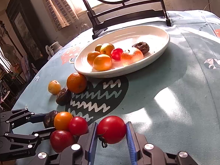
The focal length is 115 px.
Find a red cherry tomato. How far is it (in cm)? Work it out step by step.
Location: (112, 129)
Edges: (105, 117), (117, 143)
Apparent size = sqrt((117 - 105)**2 + (143 - 117)**2) = 29 px
Real size ~ 3.0 cm
Depth = focal length * real size / apparent size = 115 * 3.0 / 29 = 11.9 cm
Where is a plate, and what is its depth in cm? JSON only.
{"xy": [146, 60], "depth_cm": 18.1}
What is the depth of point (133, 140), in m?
0.086
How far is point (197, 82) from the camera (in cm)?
14.4
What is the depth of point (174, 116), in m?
0.131
